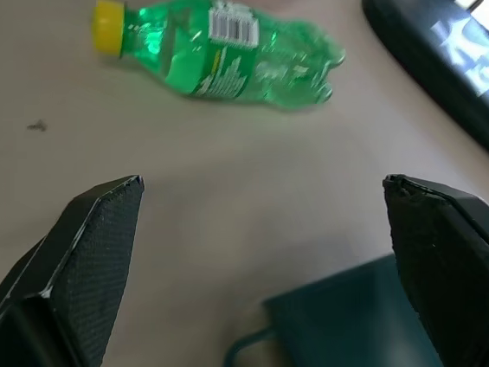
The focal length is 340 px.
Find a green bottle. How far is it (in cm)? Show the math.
Pixel: (225, 51)
Opposite edges: (92, 18), (326, 78)
Size in the image = sqrt((326 - 92)^2 + (78 - 18)^2) = 242 px
Actual size ≈ 15.2 cm
Depth = focal length * actual size / size in the image = 340 * 15.2 / 242 = 21.4 cm
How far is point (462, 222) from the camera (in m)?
0.067
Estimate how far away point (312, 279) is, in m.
0.185
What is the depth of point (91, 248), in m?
0.068
